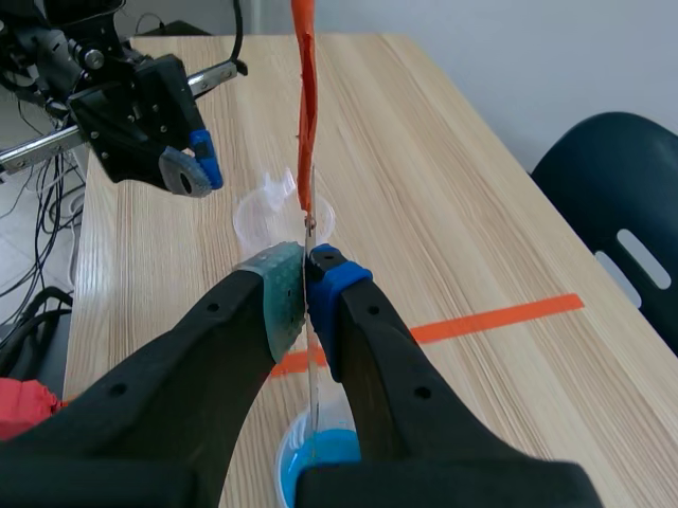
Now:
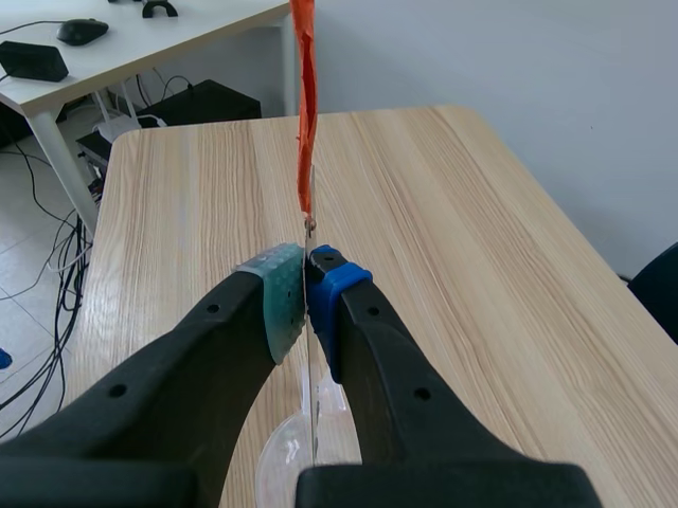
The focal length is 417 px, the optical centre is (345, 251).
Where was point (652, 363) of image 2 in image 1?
[527, 210]
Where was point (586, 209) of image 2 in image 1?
[515, 142]
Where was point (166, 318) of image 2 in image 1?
hidden
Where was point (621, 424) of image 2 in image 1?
[498, 242]
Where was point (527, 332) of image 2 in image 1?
[438, 188]
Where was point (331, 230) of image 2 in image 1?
[291, 118]
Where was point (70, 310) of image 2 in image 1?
[49, 233]
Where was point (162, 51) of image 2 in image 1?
out of view
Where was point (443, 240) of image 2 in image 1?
[381, 129]
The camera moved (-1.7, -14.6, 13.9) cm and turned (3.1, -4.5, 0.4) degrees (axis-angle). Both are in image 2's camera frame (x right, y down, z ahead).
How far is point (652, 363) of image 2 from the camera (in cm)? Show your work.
Same point in image 1: (527, 210)
Lens distortion: small
Without the rotation = (527, 210) rotated by (-3.1, 4.5, -0.4) degrees = (566, 230)
Parallax in y = 230 - 363 = -133 px
Pixels from centre = 230 - 251 = -21 px
Depth = (focal length · move down - pixels from centre · move ahead) / parallax = (417 · (-14.6) - (-21) · 13.9) / (-133) = (-6088.2 - (-291.9)) / (-133) = -5796.3 / (-133) = 43.6 cm
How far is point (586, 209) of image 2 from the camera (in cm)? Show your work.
Same point in image 1: (515, 142)
Lens distortion: small
Without the rotation = (515, 142) rotated by (-3.1, 4.5, -0.4) degrees = (551, 161)
Parallax in y = 161 - 209 = -48 px
Pixels from centre = 161 - 251 = -90 px
Depth = (focal length · move down - pixels from centre · move ahead) / parallax = (417 · (-14.6) - (-90) · 13.9) / (-48) = (-6088.2 - (-1251)) / (-48) = -4837.2 / (-48) = 100.8 cm
